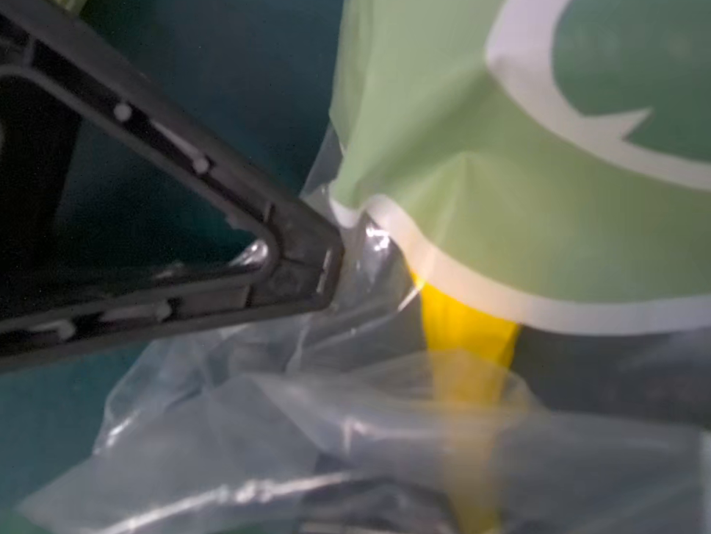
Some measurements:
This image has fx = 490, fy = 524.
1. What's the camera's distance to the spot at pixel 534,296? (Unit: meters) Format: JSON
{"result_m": 0.087}
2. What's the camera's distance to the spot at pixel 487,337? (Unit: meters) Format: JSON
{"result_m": 0.099}
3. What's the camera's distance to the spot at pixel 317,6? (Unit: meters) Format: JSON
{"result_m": 0.155}
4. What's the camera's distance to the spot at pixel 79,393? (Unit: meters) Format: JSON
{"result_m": 0.131}
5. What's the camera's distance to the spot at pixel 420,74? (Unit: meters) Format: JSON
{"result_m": 0.079}
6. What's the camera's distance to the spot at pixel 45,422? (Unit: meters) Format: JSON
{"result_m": 0.131}
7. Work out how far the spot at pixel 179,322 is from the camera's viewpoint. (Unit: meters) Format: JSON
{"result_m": 0.099}
